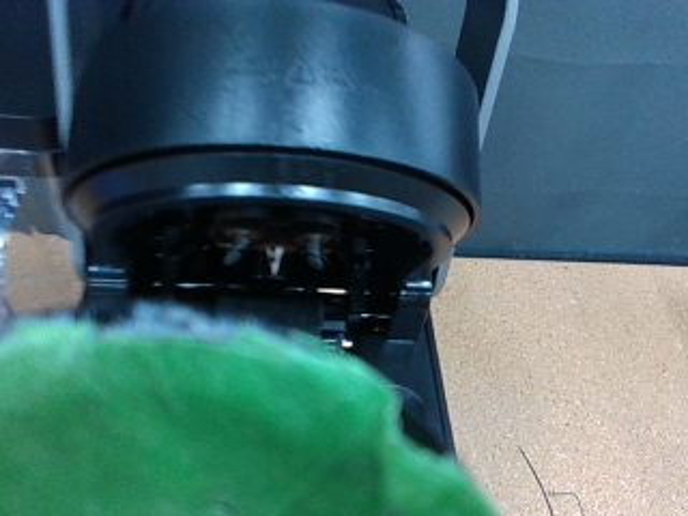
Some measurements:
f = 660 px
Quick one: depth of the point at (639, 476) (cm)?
51.4 centimetres
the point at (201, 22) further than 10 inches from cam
No
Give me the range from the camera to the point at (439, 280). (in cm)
22.2 centimetres
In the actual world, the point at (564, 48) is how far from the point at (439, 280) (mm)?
375 millimetres
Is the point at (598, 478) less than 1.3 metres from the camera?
Yes
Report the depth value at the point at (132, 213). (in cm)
14.2 centimetres
